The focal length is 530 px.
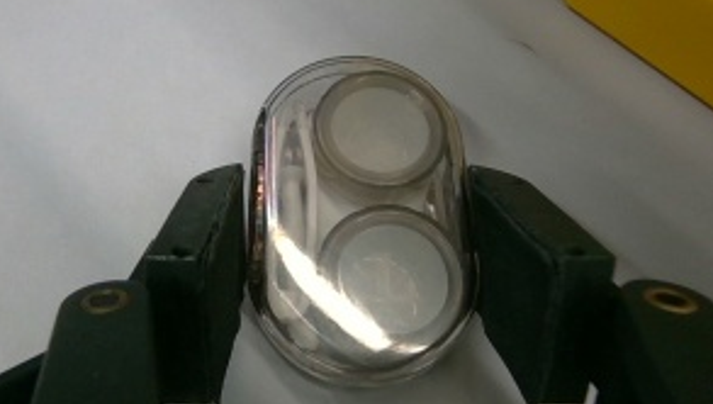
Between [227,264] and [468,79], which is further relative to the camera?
[468,79]

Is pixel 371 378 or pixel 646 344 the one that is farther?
pixel 371 378

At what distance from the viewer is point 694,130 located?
12.8 centimetres

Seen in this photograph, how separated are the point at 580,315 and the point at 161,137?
3.51 inches

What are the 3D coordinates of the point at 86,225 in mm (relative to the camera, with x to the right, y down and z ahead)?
(-56, 5, 105)

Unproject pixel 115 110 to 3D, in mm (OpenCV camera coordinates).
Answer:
(-55, -21, 116)

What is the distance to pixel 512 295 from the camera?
7.9cm

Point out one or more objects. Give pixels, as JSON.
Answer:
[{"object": "clear plastic case", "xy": [361, 215]}]

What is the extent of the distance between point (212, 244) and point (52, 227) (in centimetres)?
5.4

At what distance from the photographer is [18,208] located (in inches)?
4.13

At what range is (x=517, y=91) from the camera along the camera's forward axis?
0.128 m

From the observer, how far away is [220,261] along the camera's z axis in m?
0.075

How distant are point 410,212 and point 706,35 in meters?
0.084

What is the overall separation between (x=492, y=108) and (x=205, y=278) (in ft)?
0.272

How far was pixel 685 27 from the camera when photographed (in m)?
0.120

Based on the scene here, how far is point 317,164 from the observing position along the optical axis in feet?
0.279

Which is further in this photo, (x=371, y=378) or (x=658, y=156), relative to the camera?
(x=658, y=156)

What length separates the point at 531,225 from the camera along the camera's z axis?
0.076 metres
